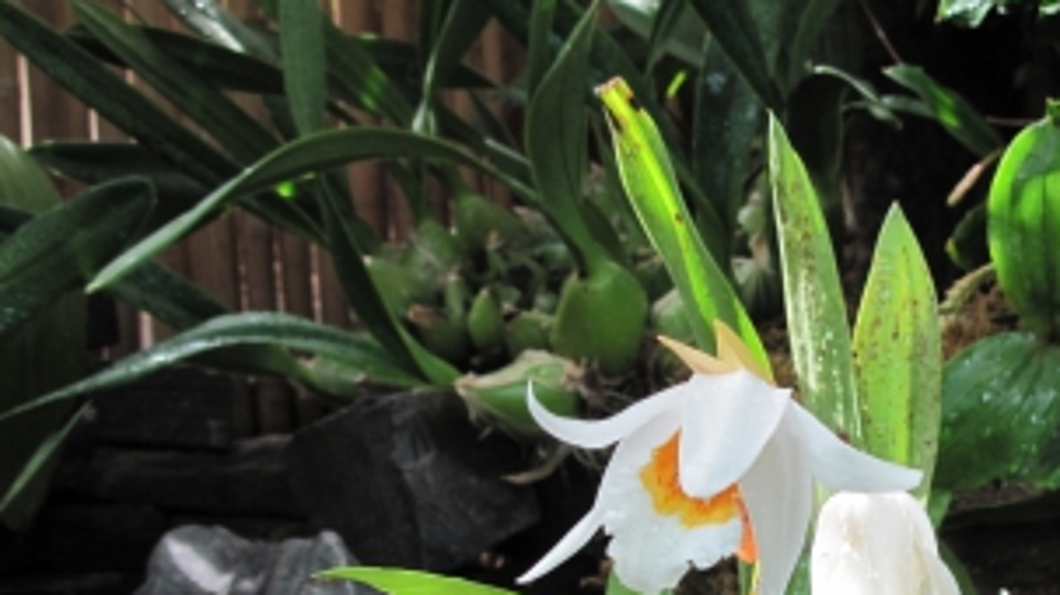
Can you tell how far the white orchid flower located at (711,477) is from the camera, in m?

0.420 m

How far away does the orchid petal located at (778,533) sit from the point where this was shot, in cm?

43.7 cm

